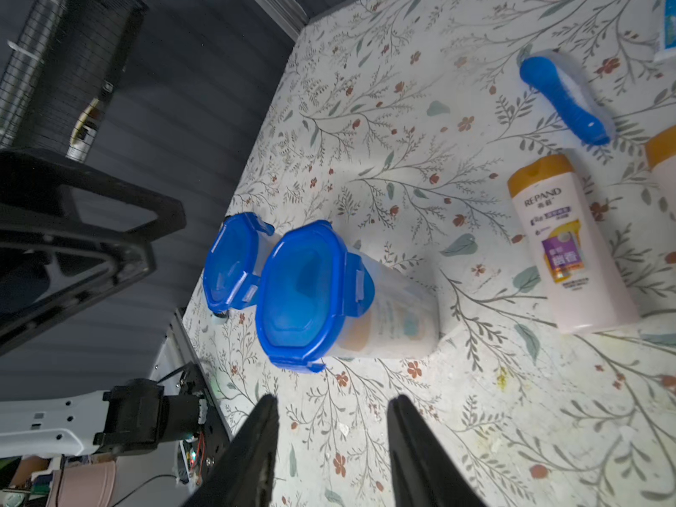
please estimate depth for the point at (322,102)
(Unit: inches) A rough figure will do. Maybe 20 in.
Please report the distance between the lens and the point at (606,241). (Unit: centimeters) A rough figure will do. It's about 20 cm away.
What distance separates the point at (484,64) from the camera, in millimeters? 304 mm.
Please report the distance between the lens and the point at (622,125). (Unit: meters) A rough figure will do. About 0.21 m from the camera.
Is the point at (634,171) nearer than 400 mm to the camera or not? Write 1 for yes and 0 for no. 1
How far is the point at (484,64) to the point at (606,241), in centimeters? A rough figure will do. That's roughly 21 cm.
